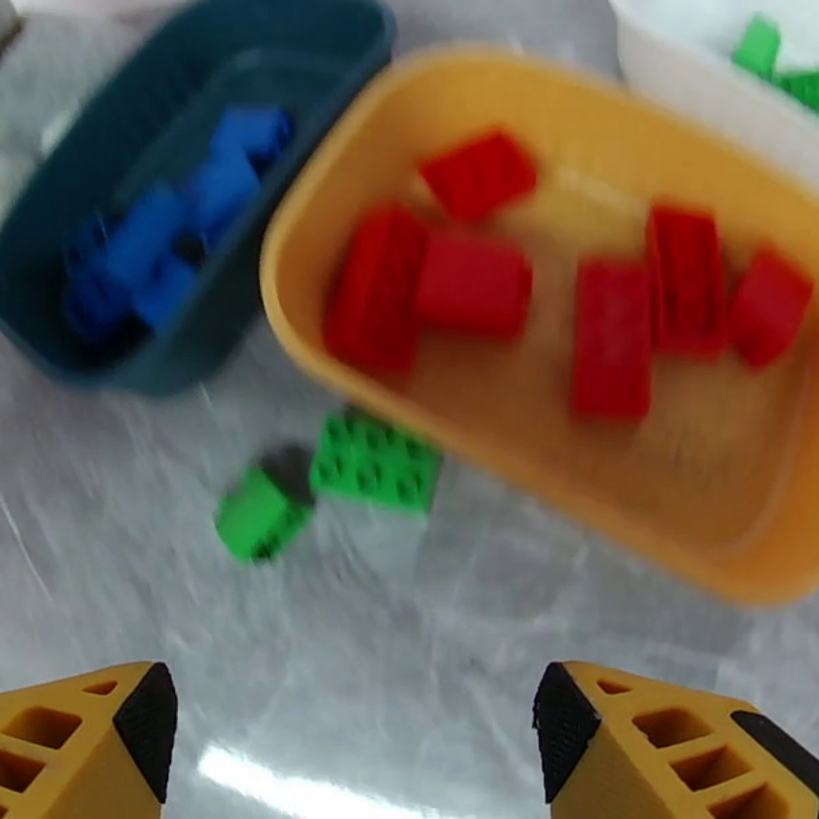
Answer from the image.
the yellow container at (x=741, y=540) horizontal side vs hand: right
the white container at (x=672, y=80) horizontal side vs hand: right
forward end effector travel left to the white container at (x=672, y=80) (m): 0.198
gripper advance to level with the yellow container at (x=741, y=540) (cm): 8.6
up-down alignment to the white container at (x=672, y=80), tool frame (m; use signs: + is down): -0.136
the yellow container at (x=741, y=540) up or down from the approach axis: down
